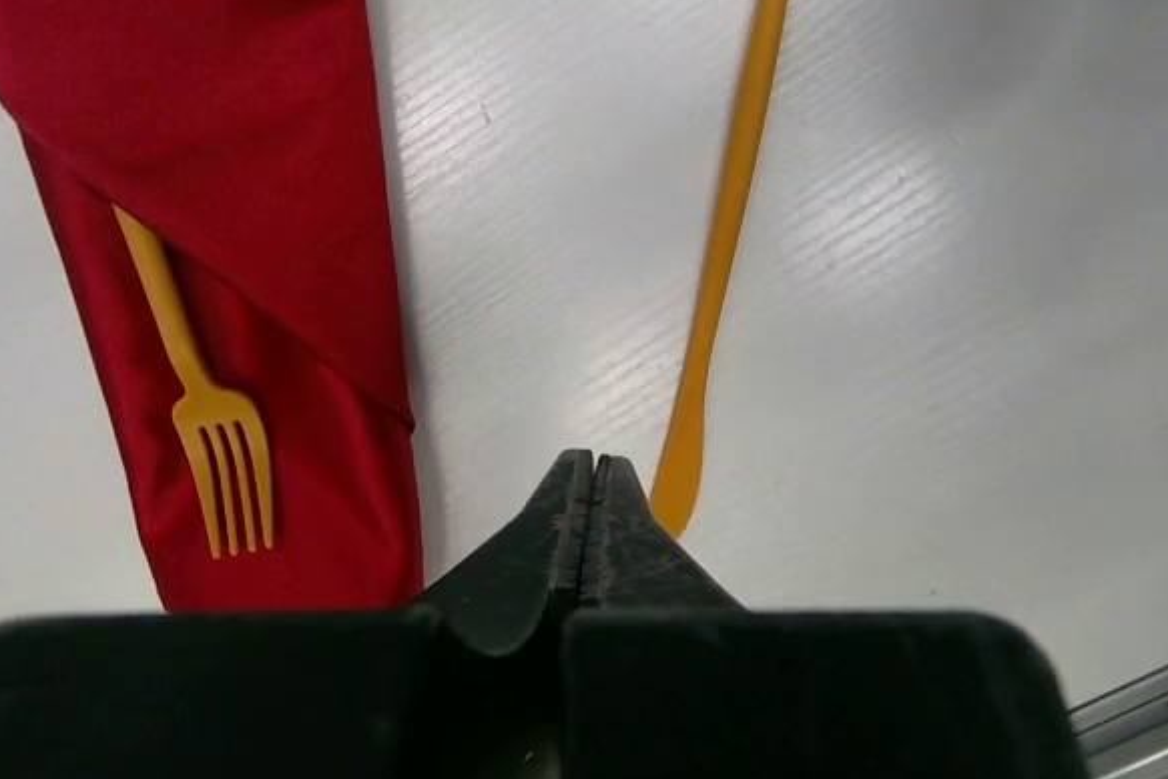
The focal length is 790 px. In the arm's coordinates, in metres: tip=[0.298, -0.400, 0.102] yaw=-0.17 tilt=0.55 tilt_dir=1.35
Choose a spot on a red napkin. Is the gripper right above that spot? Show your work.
Red napkin: at (173, 33)
Spot straight below the gripper: (598, 338)
Offset right in the picture ≈ -0.095 m
Offset up in the picture ≈ 0.081 m
Picture right, in the arm's axes = (cos(yaw), sin(yaw)) = (cos(-0.17), sin(-0.17)) = (0.986, -0.169)
Picture up, in the arm's axes = (-sin(yaw), cos(yaw)) = (0.169, 0.986)
Move = offset right × picture right + offset up × picture up = -0.095 × (0.986, -0.169) + 0.081 × (0.169, 0.986) = (-0.080, 0.096) m
New position = tip + move = (0.298, -0.400) + (-0.080, 0.096) = (0.218, -0.304) m
Length of the move = √((-0.080)² + 0.096²) = 0.125 m
Lined up (within 0.02 m)? 0.125 ≥ 0.02, so no
